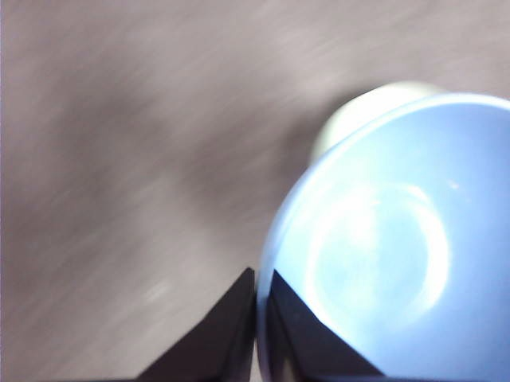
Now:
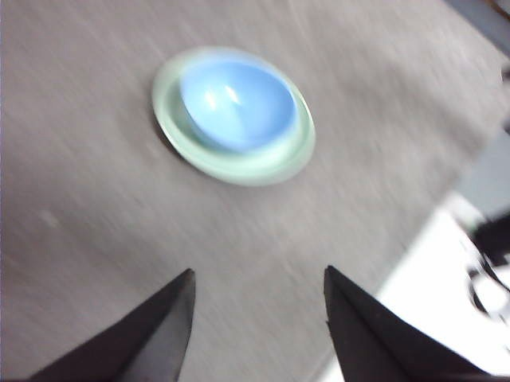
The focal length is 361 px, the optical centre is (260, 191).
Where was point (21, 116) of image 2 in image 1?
[162, 135]
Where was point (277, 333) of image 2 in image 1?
out of view
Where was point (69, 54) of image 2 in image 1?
[234, 58]
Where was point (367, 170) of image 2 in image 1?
out of view
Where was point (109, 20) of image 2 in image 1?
[290, 17]
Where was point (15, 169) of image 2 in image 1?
[139, 208]
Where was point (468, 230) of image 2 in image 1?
out of view
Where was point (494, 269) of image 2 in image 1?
out of view
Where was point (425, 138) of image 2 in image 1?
out of view
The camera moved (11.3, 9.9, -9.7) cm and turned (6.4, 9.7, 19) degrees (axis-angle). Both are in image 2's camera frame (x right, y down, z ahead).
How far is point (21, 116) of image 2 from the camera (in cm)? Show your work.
Same point in image 1: (162, 135)
Lens distortion: small
Corrected for the turn = (162, 135) rotated by (-6.4, -9.7, -19) degrees = (87, 220)
Shift in y = 220 − 116 = 104 px
Pixels from centre = 220 − 191 = 29 px
Depth = (focal length × move down − pixels from centre × move ahead) / shift = (361 × 9.9 − 29 × (-9.7)) / 104 = (3573.9 − (-281.3)) / 104 = 3855.2 / 104 = 37.1 cm
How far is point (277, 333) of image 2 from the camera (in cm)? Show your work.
Same point in image 1: out of view, so can't triangulate
Depth ≈ 36.3 cm
